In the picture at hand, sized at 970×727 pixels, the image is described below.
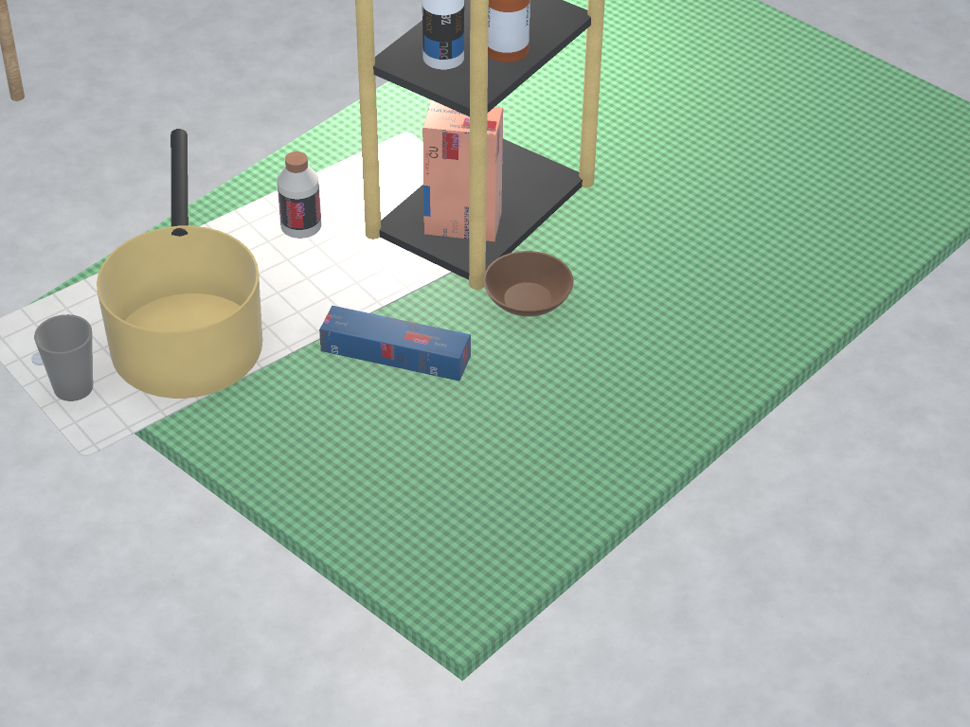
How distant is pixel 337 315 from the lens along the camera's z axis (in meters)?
2.538

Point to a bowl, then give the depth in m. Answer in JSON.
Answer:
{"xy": [528, 283], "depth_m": 2.641}

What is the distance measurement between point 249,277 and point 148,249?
0.447 feet

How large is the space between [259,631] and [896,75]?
1279mm

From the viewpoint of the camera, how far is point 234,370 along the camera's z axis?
249.0 centimetres

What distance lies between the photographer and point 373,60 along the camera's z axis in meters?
2.506

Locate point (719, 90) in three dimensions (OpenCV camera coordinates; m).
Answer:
(0.348, -0.406, 2.958)

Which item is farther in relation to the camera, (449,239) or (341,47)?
(341,47)

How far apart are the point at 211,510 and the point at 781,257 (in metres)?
1.064

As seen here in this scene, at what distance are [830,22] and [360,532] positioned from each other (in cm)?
227.3

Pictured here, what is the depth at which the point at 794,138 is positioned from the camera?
287.6 cm

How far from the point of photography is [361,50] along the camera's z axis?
249.1 cm

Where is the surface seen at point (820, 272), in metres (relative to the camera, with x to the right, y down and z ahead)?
(0.449, -0.122, 2.669)

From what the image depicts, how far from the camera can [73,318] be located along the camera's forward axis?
2457 millimetres

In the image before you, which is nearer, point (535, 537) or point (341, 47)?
point (535, 537)

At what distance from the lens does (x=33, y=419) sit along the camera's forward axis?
11.022 feet

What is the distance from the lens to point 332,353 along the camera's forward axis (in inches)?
100.12

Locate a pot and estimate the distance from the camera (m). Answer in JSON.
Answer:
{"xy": [181, 297], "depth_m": 2.612}
